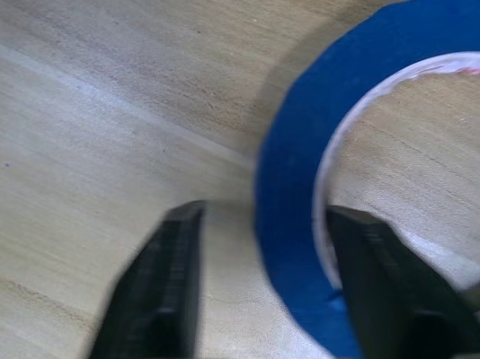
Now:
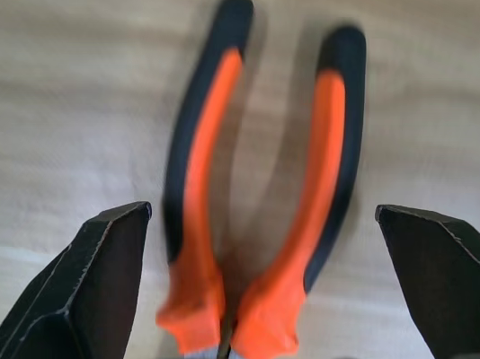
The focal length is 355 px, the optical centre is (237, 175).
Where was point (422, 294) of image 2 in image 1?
on the gripper
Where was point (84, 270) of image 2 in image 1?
on the gripper
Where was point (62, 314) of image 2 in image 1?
on the gripper
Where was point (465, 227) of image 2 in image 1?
on the gripper
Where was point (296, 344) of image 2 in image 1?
out of view
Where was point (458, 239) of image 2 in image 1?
on the gripper
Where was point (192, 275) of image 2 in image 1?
out of view
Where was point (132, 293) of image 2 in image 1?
on the gripper
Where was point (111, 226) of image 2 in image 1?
on the gripper
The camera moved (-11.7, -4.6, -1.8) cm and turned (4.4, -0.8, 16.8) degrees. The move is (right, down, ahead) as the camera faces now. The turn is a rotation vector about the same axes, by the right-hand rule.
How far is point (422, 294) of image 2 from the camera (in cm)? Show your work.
Match in image 1: it moves with the camera, so can't triangulate
Estimated depth ~ 8.3 cm
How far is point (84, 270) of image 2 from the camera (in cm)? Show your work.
Match in image 1: it moves with the camera, so can't triangulate
Estimated depth ~ 6.4 cm
